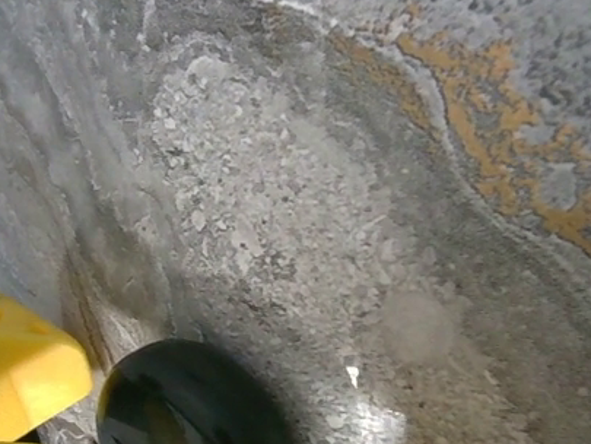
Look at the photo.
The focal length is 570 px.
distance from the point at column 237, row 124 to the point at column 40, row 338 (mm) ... 80
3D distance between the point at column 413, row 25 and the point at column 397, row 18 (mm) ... 3
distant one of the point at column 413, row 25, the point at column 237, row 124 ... point at column 237, row 124
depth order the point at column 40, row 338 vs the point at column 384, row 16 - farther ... point at column 40, row 338
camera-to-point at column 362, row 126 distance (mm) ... 85
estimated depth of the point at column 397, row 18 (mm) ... 78
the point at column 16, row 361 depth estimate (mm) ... 136
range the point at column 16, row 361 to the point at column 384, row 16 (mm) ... 116
